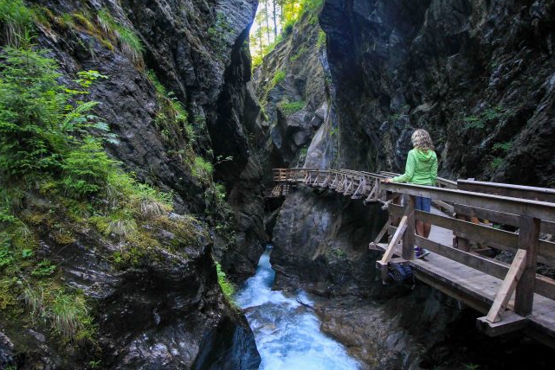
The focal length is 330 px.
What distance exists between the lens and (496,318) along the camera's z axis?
2.79 meters

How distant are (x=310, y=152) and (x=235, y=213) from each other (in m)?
10.5

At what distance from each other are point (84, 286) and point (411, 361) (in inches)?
336

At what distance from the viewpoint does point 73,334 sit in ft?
10.2

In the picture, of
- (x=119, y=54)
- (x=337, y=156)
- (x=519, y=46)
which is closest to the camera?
(x=119, y=54)

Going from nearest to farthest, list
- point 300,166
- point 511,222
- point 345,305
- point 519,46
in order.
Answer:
point 511,222
point 519,46
point 345,305
point 300,166

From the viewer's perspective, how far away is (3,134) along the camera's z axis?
3.65 meters

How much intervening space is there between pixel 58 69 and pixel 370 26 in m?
13.9

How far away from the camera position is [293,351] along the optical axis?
10.2 metres

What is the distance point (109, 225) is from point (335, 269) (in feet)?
43.0

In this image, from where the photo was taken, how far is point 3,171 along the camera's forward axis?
3581 mm

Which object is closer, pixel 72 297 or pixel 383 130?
pixel 72 297

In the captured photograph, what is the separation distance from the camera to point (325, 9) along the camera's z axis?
56.7ft

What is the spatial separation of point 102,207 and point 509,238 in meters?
4.44

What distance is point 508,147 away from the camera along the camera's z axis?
7.56 m

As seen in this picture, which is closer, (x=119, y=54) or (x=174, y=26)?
(x=119, y=54)

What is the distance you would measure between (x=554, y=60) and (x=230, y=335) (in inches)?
344

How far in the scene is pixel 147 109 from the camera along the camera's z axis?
22.9 ft

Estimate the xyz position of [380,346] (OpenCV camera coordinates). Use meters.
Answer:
(3.19, 5.00, 9.91)

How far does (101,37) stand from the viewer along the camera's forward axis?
6.52 m

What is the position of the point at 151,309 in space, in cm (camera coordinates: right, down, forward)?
(-147, 146, 384)

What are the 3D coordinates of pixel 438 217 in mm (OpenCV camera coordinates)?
(2042, 414, 4073)
